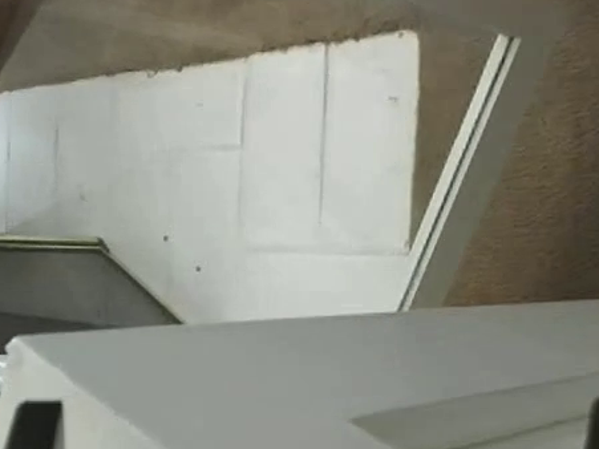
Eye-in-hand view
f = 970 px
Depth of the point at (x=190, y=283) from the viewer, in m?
1.729 meters
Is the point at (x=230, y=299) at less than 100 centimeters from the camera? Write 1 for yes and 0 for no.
0
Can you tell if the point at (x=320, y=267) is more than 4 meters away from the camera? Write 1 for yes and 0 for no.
0
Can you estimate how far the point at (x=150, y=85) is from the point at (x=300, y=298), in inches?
20.0 inches
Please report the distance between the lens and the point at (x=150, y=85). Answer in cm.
179.0 centimeters
